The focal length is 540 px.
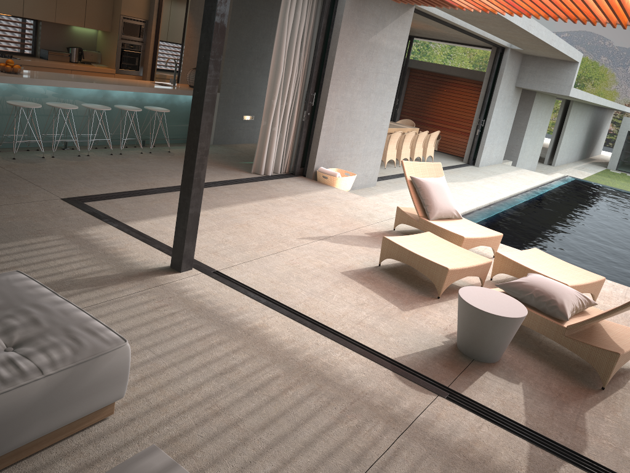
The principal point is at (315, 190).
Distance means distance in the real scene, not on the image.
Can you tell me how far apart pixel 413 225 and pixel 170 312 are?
338 centimetres

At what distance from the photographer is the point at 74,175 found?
20.1 ft

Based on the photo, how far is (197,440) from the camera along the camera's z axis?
2489mm

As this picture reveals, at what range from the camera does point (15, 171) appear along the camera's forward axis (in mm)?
5887

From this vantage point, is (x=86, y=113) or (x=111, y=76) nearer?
(x=86, y=113)

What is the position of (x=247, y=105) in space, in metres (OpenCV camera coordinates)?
(-1.22, -1.56, 9.87)

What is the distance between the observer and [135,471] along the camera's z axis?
194cm

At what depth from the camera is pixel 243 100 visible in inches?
384

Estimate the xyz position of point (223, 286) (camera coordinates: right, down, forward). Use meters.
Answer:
(-0.69, 0.72, 4.09)

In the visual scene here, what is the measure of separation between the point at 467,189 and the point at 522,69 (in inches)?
234

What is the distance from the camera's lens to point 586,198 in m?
13.5

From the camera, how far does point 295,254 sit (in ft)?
16.6

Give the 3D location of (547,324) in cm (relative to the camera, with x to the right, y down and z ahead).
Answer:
(169, 97, 396)

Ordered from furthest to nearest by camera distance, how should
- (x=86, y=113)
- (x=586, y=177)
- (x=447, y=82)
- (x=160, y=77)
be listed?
(x=586, y=177), (x=447, y=82), (x=160, y=77), (x=86, y=113)

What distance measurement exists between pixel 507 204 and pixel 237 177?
599 centimetres

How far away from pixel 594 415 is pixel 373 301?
1694 mm

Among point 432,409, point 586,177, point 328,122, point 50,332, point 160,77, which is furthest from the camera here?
point 586,177

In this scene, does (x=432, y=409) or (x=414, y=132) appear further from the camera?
(x=414, y=132)

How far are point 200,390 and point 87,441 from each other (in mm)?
620

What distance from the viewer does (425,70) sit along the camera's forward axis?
18.7 meters

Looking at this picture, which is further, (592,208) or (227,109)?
(592,208)

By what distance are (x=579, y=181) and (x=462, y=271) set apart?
43.4 ft

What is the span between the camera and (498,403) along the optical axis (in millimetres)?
3289
